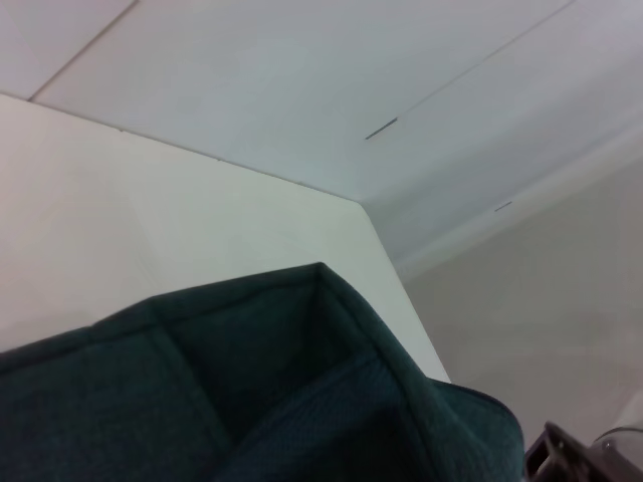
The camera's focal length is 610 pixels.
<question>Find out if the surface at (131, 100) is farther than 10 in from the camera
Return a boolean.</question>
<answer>True</answer>
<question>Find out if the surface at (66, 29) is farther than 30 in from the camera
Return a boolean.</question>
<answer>False</answer>
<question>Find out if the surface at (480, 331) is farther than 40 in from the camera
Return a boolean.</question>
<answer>True</answer>
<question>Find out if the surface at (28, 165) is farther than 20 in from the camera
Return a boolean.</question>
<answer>False</answer>
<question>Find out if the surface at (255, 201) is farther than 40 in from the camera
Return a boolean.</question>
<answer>False</answer>
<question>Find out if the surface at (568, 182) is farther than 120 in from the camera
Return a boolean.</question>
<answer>False</answer>
